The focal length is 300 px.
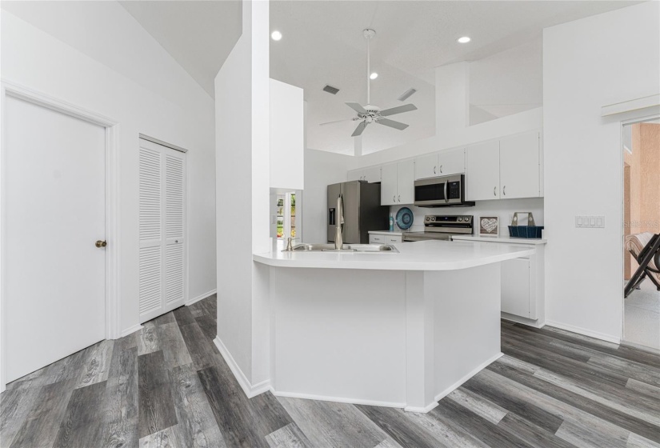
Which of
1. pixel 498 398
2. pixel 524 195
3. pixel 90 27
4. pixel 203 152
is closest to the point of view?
pixel 498 398

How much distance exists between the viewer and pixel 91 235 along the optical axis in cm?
264

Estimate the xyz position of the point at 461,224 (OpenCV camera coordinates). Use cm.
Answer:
(184, 1, 416)

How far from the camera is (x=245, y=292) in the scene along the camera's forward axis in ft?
6.63

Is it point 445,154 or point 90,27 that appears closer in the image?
point 90,27

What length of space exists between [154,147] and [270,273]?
2367mm

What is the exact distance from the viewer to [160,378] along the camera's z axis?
2059 millimetres

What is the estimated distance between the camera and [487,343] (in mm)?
2248

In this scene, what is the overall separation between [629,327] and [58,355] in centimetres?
479

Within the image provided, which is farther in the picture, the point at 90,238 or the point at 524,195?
the point at 524,195

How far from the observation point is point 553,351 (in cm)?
245

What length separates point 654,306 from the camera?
2.59 metres

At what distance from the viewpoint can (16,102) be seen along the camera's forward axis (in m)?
2.06

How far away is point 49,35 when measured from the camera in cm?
218

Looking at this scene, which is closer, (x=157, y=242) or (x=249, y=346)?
(x=249, y=346)

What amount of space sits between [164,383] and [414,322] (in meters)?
1.70

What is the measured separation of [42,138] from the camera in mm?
2229

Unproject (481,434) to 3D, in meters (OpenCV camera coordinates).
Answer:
(0.77, 1.07, 1.51)

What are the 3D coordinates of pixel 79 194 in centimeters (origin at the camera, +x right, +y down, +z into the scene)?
(-212, -25, 252)

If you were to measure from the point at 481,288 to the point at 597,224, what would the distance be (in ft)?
5.06

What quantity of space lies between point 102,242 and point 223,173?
135 cm

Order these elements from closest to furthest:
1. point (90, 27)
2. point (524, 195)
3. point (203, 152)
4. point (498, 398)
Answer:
point (498, 398)
point (90, 27)
point (524, 195)
point (203, 152)

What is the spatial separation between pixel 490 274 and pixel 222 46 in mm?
3662
